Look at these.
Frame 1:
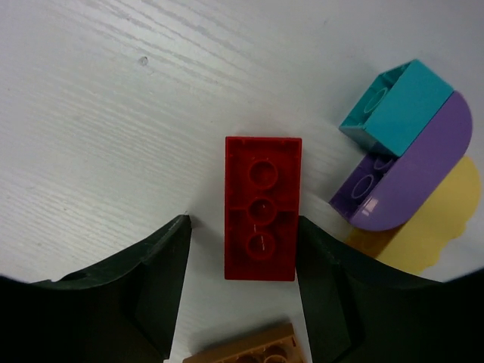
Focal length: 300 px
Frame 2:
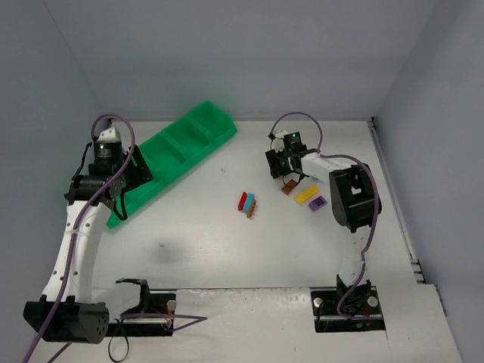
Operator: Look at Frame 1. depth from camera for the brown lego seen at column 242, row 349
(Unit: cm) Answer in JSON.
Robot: {"result_cm": 15.4}
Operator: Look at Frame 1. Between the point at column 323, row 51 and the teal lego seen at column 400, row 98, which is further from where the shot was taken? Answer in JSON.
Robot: {"result": "point at column 323, row 51"}
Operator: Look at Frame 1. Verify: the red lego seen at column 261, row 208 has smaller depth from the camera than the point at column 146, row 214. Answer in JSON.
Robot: {"result": true}
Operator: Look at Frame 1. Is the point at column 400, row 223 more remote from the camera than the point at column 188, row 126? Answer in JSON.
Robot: {"result": false}
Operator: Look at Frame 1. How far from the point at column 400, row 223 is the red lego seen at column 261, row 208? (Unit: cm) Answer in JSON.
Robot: {"result_cm": 5.5}
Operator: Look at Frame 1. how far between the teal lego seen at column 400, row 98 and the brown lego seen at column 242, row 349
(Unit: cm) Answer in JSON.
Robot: {"result_cm": 13.9}
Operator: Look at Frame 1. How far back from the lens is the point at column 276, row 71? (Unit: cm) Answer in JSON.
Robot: {"result_cm": 13.7}
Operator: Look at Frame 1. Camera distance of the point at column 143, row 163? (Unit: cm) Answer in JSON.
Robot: {"result_cm": 14.6}
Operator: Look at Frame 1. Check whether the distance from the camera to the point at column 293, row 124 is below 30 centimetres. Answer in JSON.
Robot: {"result": true}
